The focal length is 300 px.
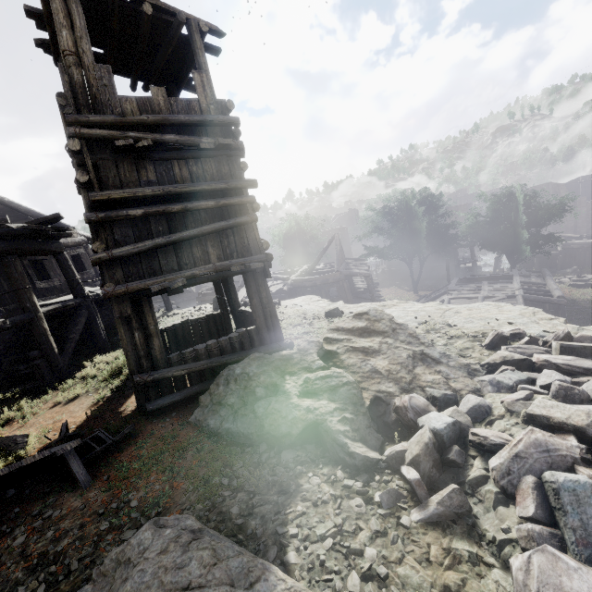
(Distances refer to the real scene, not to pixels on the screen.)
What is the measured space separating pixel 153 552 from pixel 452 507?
312cm

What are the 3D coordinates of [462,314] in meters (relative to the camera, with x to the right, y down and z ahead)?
(5.21, 0.59, 9.28)

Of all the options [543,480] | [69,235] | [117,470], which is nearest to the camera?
[543,480]

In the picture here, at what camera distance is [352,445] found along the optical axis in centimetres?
428

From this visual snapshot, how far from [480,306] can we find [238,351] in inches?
321

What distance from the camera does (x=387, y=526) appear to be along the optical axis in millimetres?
3330

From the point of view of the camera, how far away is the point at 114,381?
28.6ft

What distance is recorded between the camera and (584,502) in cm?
273

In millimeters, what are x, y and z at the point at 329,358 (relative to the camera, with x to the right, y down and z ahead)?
(688, 1272, 6031)

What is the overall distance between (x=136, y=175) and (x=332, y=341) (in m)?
5.48

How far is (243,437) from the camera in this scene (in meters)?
5.19

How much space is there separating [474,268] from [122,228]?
43.6 m

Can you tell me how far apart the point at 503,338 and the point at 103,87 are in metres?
10.1

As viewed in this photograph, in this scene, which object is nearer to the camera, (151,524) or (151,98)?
(151,524)

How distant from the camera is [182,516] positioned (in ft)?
10.6

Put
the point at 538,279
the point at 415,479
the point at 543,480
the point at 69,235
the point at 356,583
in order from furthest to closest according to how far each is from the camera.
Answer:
the point at 538,279 → the point at 69,235 → the point at 415,479 → the point at 543,480 → the point at 356,583

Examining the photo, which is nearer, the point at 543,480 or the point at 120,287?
the point at 543,480

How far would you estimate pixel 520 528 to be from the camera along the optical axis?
2.80 meters

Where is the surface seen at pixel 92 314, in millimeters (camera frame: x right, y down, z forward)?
(-8140, 757, 11812)

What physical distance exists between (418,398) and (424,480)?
1.26 m

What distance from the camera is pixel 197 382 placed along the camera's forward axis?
23.3 ft

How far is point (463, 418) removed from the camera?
4098 mm

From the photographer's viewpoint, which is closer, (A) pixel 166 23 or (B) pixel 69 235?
(A) pixel 166 23
